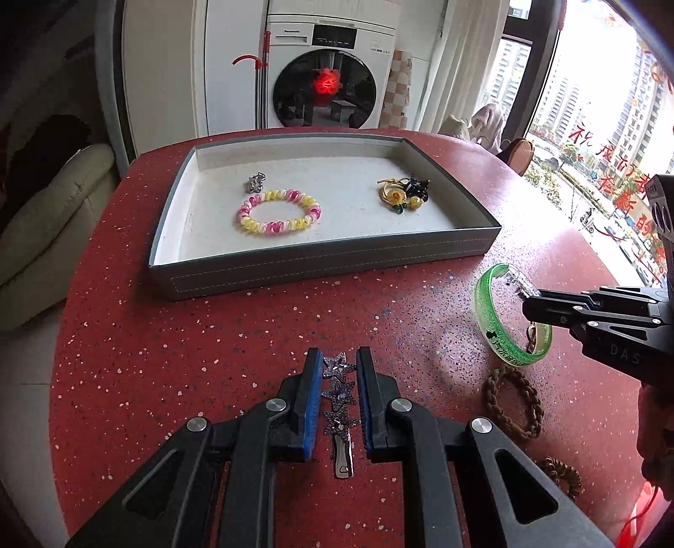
In this image, the depth of the washing machine at (329, 76) is roughly 0.881 m.
From where the picture was taken, the silver star hair clip at (337, 396) is about 0.121 m away.
A string stretched from the washing machine at (329, 76) to the silver star hair clip at (337, 396) would measure 1.258 m.
When the grey tray at (320, 261) and the small silver charm at (255, 184) are compared by distance to the camera, the closer is the grey tray.
